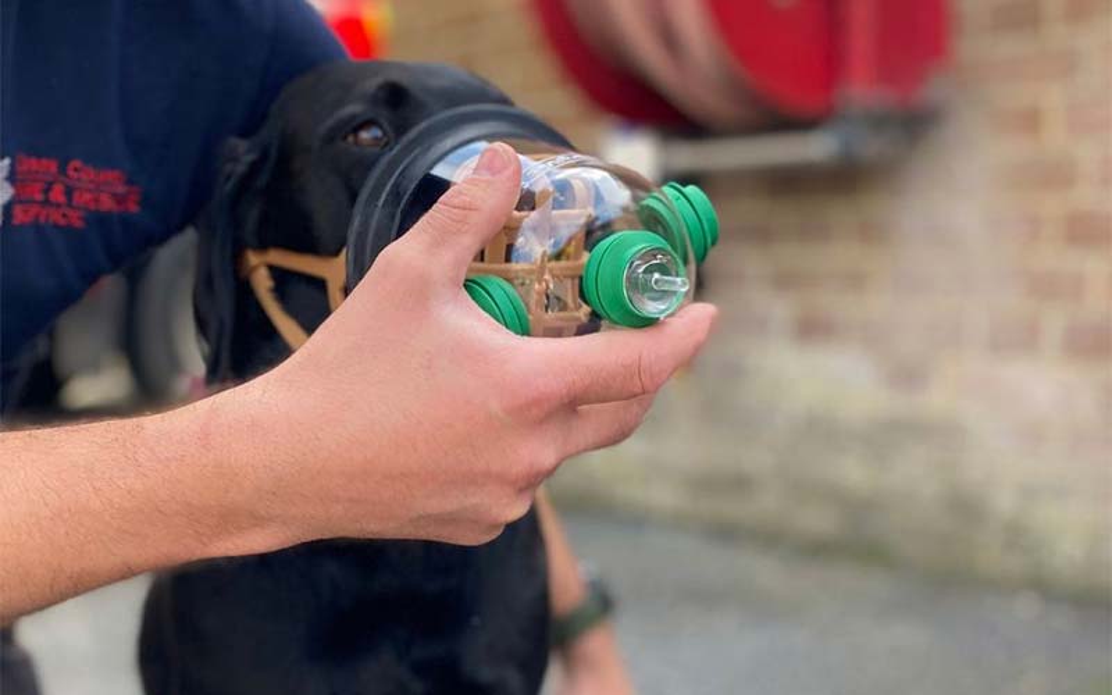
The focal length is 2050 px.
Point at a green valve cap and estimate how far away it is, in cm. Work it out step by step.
Location: (634, 278)
Edge pixels: (583, 274), (690, 284)
Apparent span = sqrt((690 - 583)^2 + (284 - 274)^2) = 107 px
True span: about 4.1 cm
Depth = focal length * true span / apparent span = 2050 * 4.1 / 107 = 78.6 cm
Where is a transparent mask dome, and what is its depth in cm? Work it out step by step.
Location: (580, 243)
Edge pixels: (402, 216), (699, 260)
Apparent span = sqrt((699 - 402)^2 + (260 - 216)^2) = 300 px
True span: about 11.8 cm
Depth = focal length * true span / apparent span = 2050 * 11.8 / 300 = 80.6 cm
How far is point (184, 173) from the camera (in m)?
1.013
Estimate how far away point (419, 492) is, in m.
0.746
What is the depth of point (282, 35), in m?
1.015
